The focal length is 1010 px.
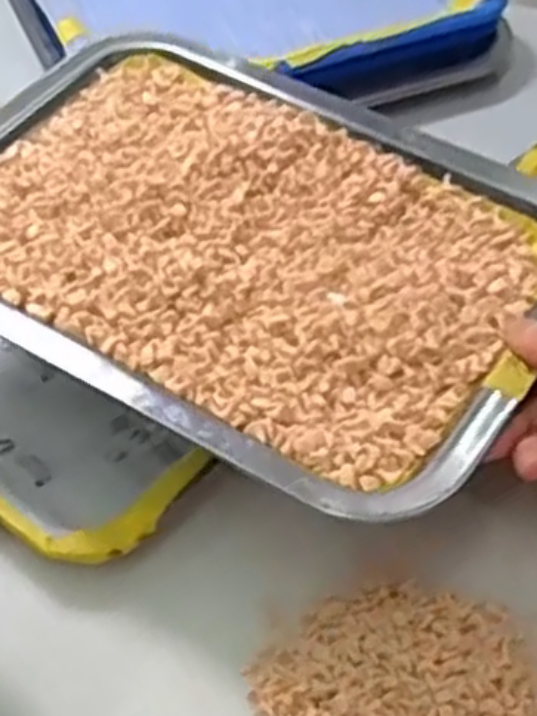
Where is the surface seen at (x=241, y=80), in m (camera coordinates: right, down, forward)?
(-0.013, -0.127, 0.486)

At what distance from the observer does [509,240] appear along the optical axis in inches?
16.72

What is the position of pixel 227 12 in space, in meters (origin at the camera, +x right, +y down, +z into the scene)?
(-0.026, -0.209, 0.646)

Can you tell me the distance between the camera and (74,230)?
0.415 m

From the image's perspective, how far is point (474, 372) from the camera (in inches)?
14.90

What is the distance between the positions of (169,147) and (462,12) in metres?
0.239

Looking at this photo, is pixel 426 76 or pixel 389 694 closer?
pixel 389 694

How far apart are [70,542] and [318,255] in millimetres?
154

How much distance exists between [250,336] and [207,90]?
15.0 centimetres

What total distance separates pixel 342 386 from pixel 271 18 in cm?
33.7

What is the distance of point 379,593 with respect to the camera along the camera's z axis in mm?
389

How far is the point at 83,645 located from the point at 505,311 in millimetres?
207

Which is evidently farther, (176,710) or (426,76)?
(426,76)

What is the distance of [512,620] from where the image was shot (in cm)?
39.0

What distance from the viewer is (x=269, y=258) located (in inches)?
16.67

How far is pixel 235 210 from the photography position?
0.436 m

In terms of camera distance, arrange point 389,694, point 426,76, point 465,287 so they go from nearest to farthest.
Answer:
point 389,694
point 465,287
point 426,76

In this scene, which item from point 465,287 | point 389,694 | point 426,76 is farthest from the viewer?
point 426,76

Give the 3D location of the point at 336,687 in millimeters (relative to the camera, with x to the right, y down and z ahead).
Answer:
(25, 120, 358)

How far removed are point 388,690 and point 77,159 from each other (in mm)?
257

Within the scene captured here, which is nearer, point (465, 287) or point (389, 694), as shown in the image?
point (389, 694)

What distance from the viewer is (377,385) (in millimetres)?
378

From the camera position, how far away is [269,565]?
40.6cm
